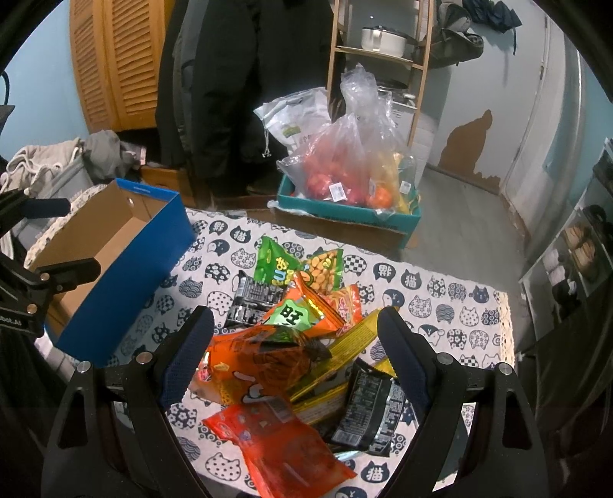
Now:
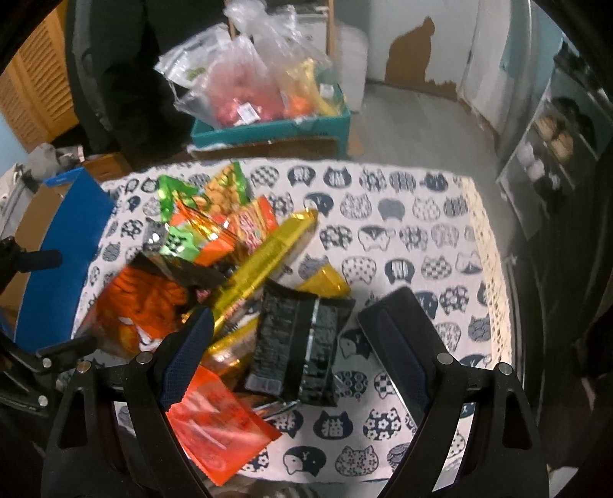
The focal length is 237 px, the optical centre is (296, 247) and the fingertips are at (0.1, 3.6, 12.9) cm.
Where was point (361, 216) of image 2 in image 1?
[422, 316]
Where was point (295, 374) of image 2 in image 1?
[372, 432]
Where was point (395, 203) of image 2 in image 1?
[448, 308]
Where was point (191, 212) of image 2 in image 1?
[308, 290]
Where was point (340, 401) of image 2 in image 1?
[390, 454]
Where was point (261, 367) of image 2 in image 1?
[349, 425]
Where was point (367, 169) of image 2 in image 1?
[434, 277]
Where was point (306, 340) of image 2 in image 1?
[383, 408]
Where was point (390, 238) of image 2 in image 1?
[440, 336]
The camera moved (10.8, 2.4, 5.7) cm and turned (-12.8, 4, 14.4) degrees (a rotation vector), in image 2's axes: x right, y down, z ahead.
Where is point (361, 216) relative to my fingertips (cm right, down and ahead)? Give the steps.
Match in image 1: (422, 316)
Lens distortion: too large to triangulate
Estimated depth ≈ 30.2 cm
Right of the camera ≈ 8.5 cm
Down from the camera ≈ -4.1 cm
From the fingertips = (right, down, depth) - fingertips = (8.5, -4.1, 30.2) - (0.1, 3.6, 12.9) = (8.4, -7.7, 17.3) cm
Between the fingers? no
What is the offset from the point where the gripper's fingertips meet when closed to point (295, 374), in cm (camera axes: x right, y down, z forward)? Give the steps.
Match in image 1: (372, 432)
Lens distortion: too large to triangulate
Estimated depth ≈ 17.2 cm
Right of the camera ≈ -0.1 cm
Down from the camera ≈ 10.2 cm
From the fingertips = (right, down, depth) - fingertips = (-0.1, 10.2, 17.2) - (0.1, 3.6, 12.9) = (-0.2, 6.6, 4.3) cm
Between the fingers? no
